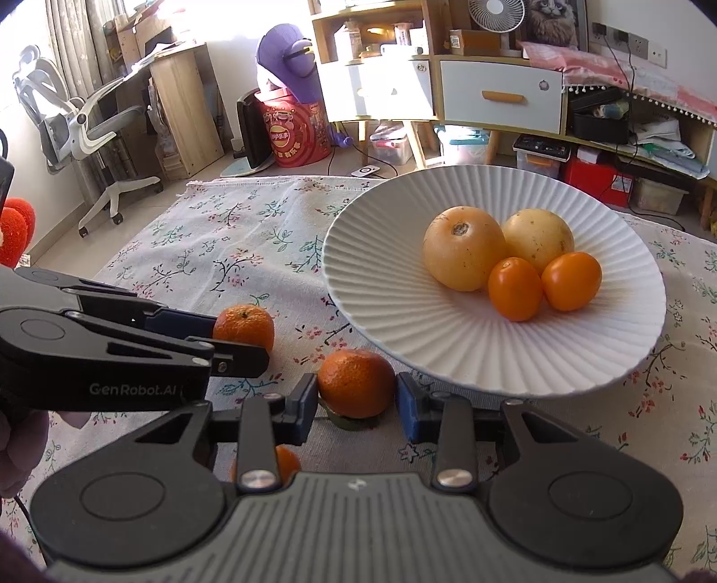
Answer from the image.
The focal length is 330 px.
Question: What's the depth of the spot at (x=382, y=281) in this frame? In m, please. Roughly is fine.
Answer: 0.18

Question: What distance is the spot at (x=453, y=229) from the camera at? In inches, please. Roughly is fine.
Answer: 7

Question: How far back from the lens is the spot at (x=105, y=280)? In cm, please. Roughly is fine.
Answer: 30

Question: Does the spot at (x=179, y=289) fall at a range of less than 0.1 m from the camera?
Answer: no

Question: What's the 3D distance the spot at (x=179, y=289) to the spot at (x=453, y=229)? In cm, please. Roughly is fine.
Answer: 23

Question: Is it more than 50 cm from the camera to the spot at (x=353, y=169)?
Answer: yes

